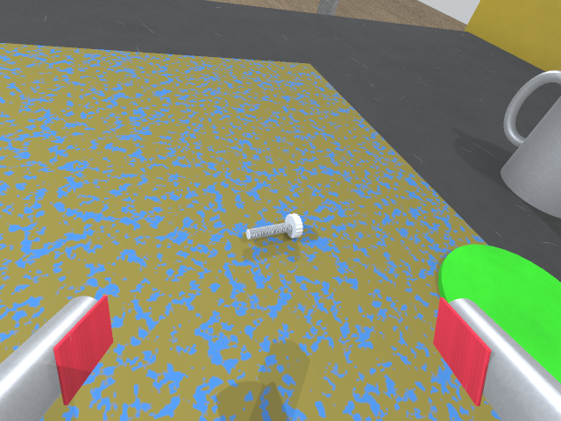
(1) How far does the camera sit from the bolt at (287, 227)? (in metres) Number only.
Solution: 0.202
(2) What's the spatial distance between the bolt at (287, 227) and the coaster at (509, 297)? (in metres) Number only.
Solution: 0.140
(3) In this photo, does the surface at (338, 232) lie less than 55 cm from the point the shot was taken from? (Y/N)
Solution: Y
